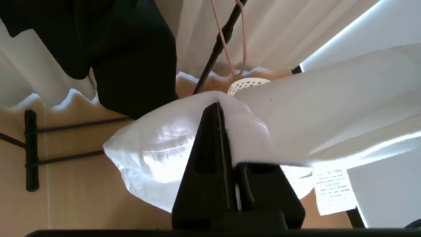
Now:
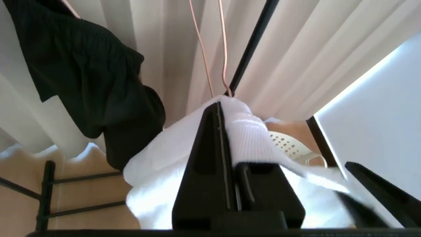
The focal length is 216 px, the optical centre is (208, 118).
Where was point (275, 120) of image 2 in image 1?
[262, 69]
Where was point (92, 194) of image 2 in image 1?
[80, 142]
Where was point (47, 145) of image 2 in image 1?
[23, 95]
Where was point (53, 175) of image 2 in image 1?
[35, 125]
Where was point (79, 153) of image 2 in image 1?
[62, 100]
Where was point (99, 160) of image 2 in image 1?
[83, 108]
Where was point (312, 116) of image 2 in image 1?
[297, 66]
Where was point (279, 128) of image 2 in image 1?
[264, 75]
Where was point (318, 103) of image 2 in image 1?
[304, 52]
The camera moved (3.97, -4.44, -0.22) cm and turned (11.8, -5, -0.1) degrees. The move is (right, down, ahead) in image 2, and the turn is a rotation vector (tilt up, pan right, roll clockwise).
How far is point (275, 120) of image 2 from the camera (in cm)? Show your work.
Same point in image 1: (262, 69)
Lens distortion: small
Corrected for the turn = (262, 69) rotated by (-11.8, 5, 0.1) degrees = (281, 114)
Shift in x = 281 − 275 = 6 px, too small to triangulate
Estimated depth ≈ 161.1 cm
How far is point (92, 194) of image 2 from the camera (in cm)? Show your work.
Same point in image 1: (80, 142)
Lens distortion: small
Corrected for the turn = (80, 142) rotated by (-11.8, 5, 0.1) degrees = (99, 186)
Shift in y = 186 − 194 = -8 px, too small to triangulate
Estimated depth ≈ 114.5 cm
